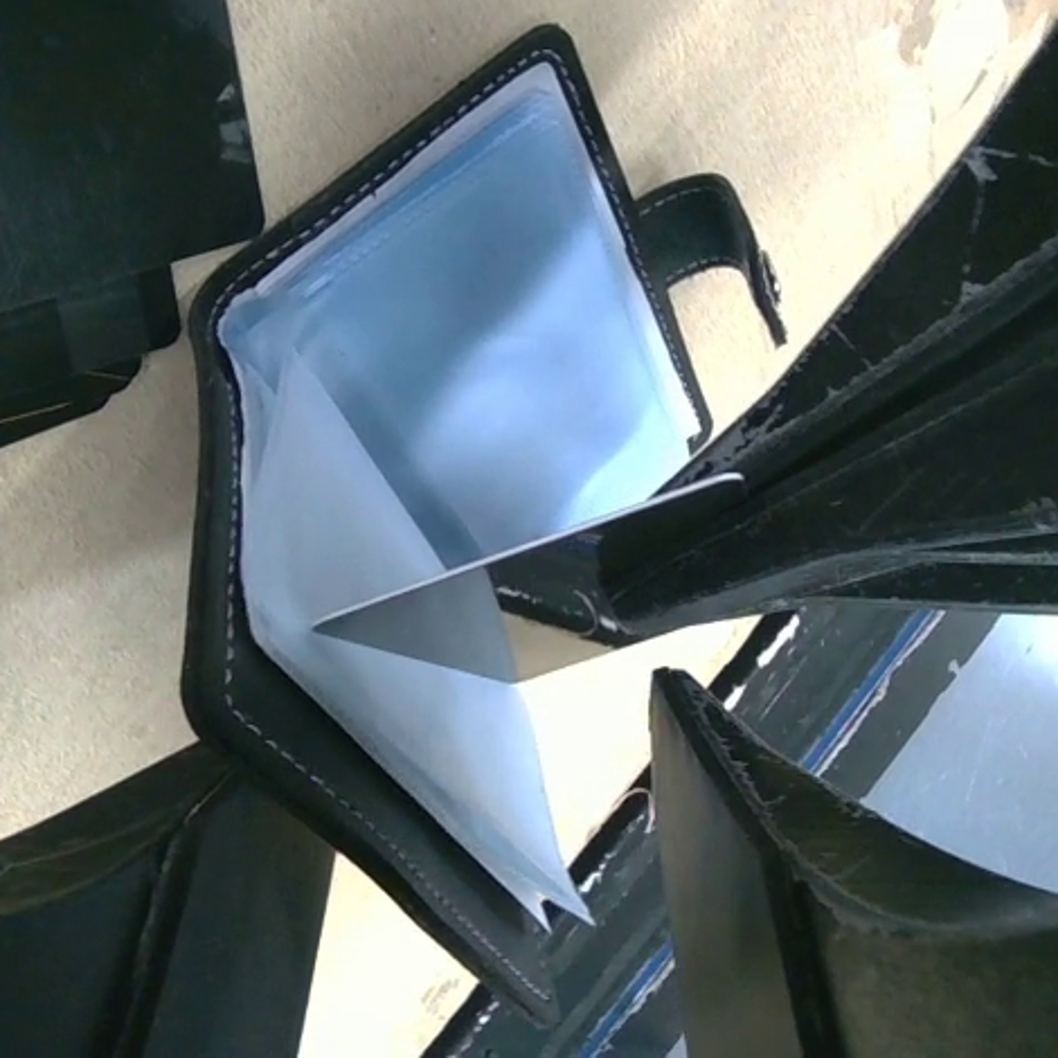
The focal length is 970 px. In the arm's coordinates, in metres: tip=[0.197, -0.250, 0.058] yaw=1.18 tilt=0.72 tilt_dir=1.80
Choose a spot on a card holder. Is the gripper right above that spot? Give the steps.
Card holder: at (440, 338)
Spot straight below the gripper: (353, 556)
Error right in the image ≈ 0.018 m
Error up in the image ≈ 0.041 m
Image right, in the arm's axes = (cos(yaw), sin(yaw)) = (cos(1.18), sin(1.18)) = (0.381, 0.925)
Image up, in the arm's axes = (-sin(yaw), cos(yaw)) = (-0.925, 0.381)
Move = error right × image right + error up × image up = 0.018 × (0.381, 0.925) + 0.041 × (-0.925, 0.381) = (-0.031, 0.032) m
Goal = tip + move = (0.197, -0.250) + (-0.031, 0.032) = (0.166, -0.218) m
Length of the move = √((-0.031)² + 0.032²) = 0.045 m
Lined up (within 0.02 m)? 0.045 ≥ 0.02, so no
